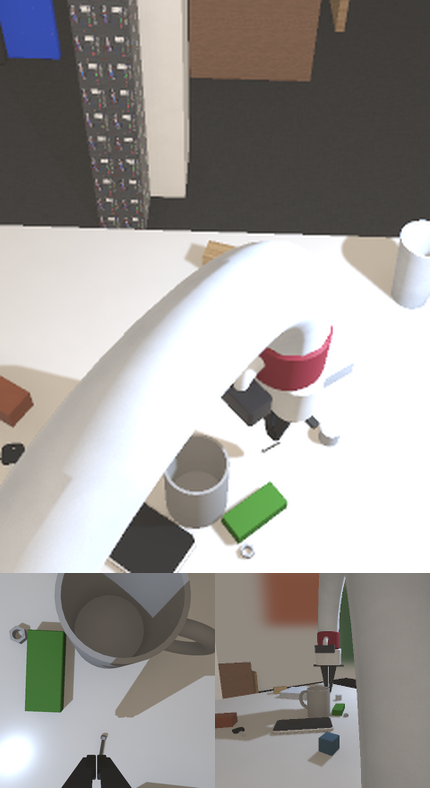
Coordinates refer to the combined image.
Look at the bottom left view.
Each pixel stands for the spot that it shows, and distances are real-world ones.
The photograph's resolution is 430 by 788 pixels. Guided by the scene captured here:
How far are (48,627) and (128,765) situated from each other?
0.143 metres

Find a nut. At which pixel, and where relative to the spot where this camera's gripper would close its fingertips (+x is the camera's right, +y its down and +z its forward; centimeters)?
(15, 631), offset (-7.2, -9.5, 3.3)

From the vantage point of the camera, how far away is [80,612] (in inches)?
6.67

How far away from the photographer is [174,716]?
0.600 feet

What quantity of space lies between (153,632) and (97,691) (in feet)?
0.227

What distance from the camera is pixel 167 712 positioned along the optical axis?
182mm

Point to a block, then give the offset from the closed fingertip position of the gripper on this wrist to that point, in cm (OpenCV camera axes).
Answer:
[45, 671], offset (-4.2, -6.0, 2.3)

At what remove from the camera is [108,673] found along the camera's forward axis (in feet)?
0.581

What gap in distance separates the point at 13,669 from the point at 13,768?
0.089 meters

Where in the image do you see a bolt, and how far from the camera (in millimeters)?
[102,744], 175 millimeters

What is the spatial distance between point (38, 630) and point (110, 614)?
62 mm

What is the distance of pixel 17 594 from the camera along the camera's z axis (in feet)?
0.553

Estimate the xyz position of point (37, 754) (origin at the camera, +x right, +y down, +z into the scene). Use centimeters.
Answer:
(-6.2, 6.6, 17.4)

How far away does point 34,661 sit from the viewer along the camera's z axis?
0.155m

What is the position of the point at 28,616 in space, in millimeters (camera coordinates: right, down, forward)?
(-69, -56, 170)

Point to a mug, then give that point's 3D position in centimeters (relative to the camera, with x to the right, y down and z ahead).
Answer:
(130, 616), at (1.9, -5.5, 17.3)

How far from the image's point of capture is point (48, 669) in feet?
0.510

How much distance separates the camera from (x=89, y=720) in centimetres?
17.7
